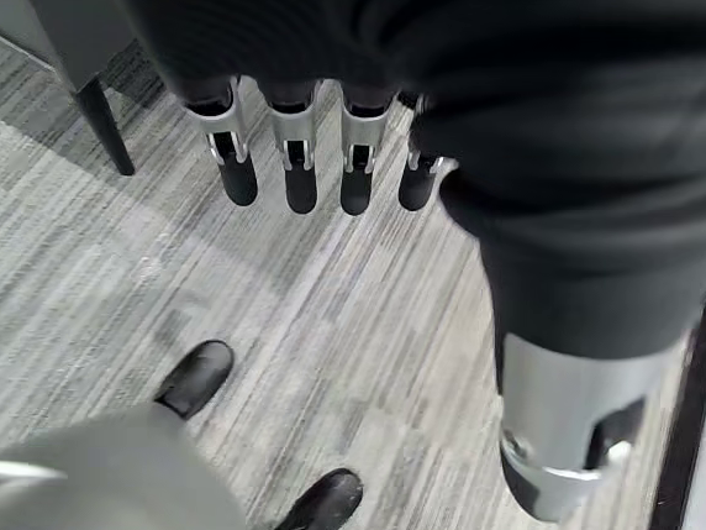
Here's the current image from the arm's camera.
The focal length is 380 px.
A string stretched from point (528, 372) to point (212, 357) would measure 57.5 centimeters.
Point (85, 465) has a depth from the camera of 20.7 centimeters.
The distance from point (474, 347) to point (215, 195) is 52.6 centimeters.
